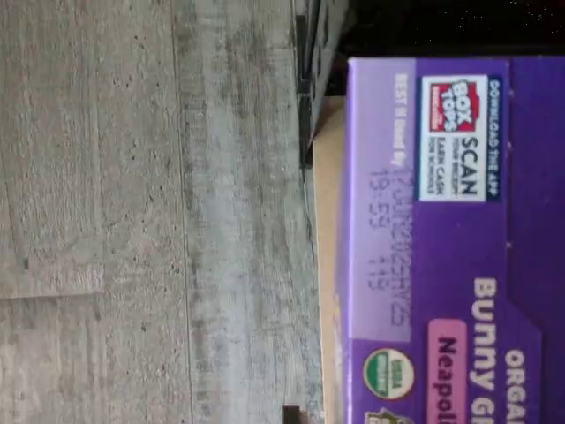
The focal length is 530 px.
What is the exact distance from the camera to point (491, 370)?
0.109m

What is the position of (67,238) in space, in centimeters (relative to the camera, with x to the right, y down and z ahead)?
(-15.5, 1.2, 37.3)

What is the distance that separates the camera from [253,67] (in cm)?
38.2

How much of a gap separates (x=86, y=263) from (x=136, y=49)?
0.154 metres

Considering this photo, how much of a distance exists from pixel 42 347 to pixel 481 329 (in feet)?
1.118

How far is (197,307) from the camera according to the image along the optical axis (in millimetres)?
374

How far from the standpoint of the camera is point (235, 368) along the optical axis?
0.374 metres

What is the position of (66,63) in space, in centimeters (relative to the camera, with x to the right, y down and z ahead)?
(-15.7, -11.1, 37.7)

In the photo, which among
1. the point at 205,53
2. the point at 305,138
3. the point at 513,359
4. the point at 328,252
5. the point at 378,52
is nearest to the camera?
the point at 513,359

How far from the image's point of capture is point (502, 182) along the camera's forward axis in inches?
4.33

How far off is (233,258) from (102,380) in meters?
0.122

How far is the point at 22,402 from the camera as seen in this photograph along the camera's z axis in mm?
368

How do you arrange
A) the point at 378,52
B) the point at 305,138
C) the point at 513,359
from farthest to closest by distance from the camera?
1. the point at 305,138
2. the point at 378,52
3. the point at 513,359

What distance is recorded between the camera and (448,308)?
0.110 m

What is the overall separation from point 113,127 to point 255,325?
0.172 metres

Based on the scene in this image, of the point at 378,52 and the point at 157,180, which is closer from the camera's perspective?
the point at 378,52

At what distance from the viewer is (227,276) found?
0.376 meters

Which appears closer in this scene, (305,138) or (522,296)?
(522,296)

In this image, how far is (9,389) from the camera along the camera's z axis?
0.369 m

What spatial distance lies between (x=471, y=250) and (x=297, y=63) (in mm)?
299

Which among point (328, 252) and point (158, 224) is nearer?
point (328, 252)

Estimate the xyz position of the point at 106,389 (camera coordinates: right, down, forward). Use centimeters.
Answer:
(-12.7, 11.5, 37.0)

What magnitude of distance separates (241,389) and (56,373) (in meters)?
0.127
